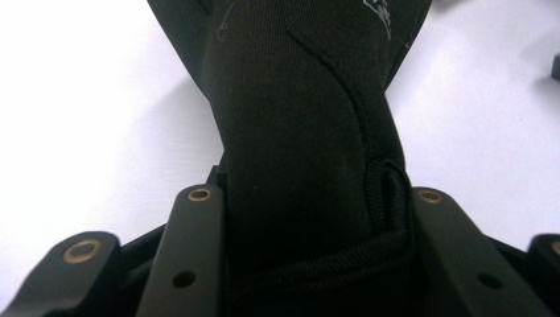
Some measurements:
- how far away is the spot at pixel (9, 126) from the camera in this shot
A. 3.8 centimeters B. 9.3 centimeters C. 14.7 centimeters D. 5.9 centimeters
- C
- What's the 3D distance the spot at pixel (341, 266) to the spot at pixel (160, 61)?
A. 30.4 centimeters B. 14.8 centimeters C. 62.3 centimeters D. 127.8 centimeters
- B
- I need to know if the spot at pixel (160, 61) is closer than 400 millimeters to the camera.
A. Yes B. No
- A
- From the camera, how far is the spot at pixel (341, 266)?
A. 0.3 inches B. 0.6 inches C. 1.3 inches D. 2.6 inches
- D
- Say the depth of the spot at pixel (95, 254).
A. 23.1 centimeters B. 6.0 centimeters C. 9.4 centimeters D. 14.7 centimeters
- B
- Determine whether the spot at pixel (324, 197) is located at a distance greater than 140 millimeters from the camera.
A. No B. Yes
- A
